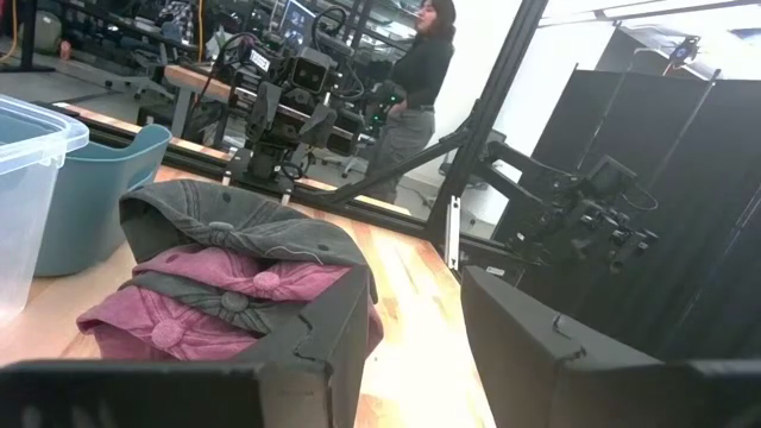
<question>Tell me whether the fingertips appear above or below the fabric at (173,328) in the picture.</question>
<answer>In the picture, the fingertips are above the fabric at (173,328).</answer>
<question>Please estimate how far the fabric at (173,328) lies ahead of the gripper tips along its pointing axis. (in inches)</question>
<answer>Still 3.7 inches.</answer>
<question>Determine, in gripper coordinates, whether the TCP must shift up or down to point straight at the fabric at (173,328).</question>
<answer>Move the gripper down.</answer>
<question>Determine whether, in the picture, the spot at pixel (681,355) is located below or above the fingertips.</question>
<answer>The spot at pixel (681,355) appears below the fingertips in the picture.</answer>
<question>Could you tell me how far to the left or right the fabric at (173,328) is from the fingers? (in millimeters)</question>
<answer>Roughly 136 millimeters to the left.</answer>
